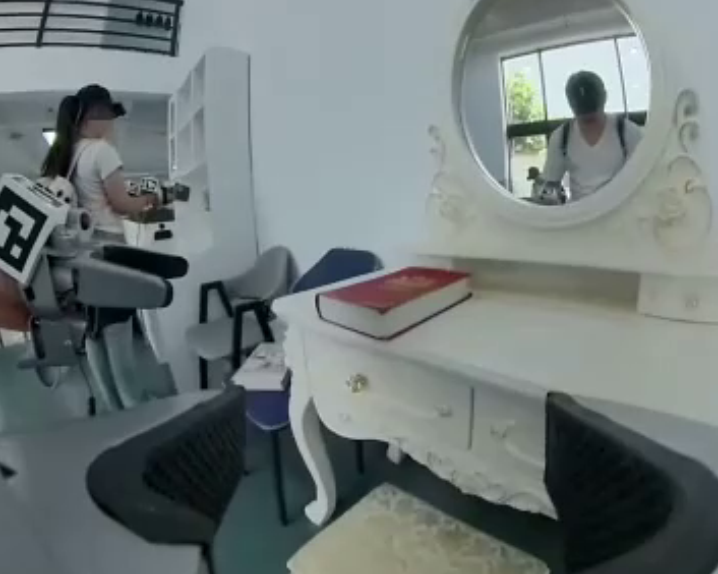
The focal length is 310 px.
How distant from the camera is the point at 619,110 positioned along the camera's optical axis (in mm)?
438

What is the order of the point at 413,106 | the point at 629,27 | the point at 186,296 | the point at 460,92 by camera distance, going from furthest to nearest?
the point at 186,296 → the point at 413,106 → the point at 460,92 → the point at 629,27

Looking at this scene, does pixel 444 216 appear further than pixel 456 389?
Yes

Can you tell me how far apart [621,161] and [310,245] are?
1.127 meters

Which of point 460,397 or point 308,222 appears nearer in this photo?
point 460,397

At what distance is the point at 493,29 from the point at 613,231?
0.567 m

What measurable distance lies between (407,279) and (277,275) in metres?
0.916

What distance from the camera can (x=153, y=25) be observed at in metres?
2.478

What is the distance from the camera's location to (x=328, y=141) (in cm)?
107.1

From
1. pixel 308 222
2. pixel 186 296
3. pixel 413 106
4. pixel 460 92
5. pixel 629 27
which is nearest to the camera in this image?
pixel 629 27

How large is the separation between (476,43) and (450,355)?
0.750 meters

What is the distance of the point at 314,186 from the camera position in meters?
1.194

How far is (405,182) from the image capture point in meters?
0.857

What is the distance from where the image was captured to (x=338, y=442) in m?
1.266

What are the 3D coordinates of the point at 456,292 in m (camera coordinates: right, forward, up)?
(0.185, 0.567, -0.012)

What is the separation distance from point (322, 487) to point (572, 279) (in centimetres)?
84.9

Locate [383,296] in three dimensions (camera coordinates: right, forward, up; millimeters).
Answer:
(41, 515, -16)

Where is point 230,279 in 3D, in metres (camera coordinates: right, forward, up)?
(-0.674, 1.576, 0.028)

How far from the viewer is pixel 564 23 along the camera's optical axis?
0.444 metres

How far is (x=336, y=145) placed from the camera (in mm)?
1046

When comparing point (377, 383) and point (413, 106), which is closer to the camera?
point (377, 383)

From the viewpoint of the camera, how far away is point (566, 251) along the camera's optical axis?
570mm

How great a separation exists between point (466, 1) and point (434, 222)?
1.971 feet
